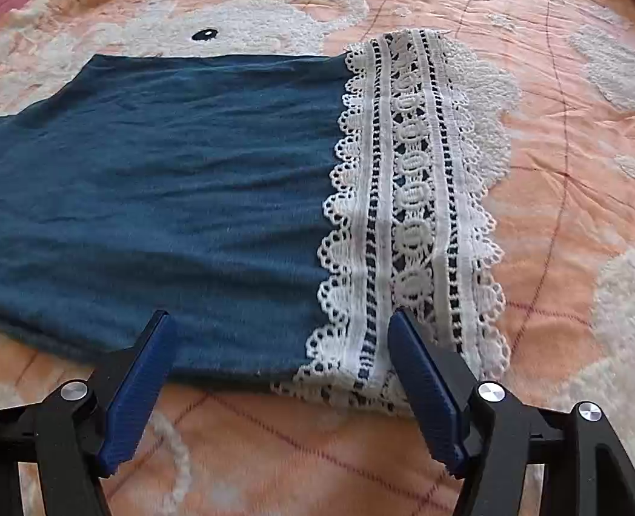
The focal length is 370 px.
Any pants in view? Write 1 for yes and 0 for no. 1
